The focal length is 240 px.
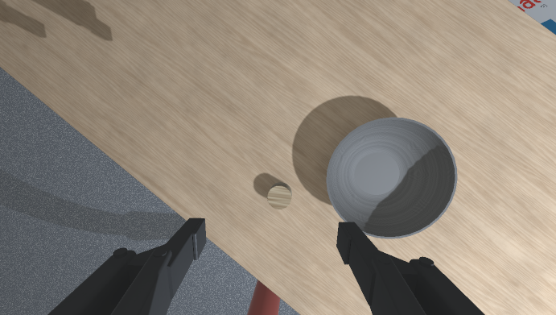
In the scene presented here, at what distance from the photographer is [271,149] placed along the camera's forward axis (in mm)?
414

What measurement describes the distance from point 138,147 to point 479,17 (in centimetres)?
59.5

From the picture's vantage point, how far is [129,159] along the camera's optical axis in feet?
1.444

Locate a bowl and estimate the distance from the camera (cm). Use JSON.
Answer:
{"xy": [392, 177], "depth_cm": 39.6}

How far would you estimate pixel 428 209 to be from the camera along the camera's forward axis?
0.359 meters

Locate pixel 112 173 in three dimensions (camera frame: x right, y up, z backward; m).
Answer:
(-1.067, -0.106, -1.454)

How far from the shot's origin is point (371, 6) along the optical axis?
384mm

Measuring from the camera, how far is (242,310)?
56.88 inches

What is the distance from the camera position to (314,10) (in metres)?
0.392

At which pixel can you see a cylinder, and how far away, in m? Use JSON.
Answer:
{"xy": [279, 196], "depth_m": 0.388}

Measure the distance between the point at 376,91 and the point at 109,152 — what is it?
50.0cm

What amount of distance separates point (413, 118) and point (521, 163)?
17.4 cm

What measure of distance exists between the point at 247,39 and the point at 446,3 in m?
0.307

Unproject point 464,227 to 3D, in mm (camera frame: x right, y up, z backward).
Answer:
(302, -115, -396)

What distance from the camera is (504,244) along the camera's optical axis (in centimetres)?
39.3

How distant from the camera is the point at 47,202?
1.515m
